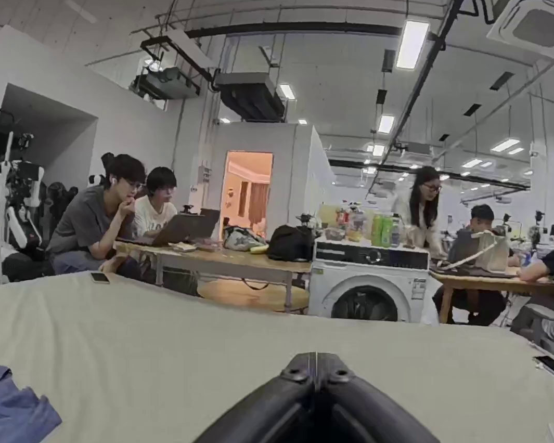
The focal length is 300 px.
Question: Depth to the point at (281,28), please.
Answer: Approximately 378.3 centimeters

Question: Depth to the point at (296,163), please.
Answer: Approximately 656.3 centimeters

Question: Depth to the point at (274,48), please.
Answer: Approximately 667.5 centimeters

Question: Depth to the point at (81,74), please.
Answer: Approximately 389.5 centimeters

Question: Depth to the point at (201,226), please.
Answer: Approximately 171.7 centimeters

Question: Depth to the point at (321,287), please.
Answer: Approximately 144.4 centimeters

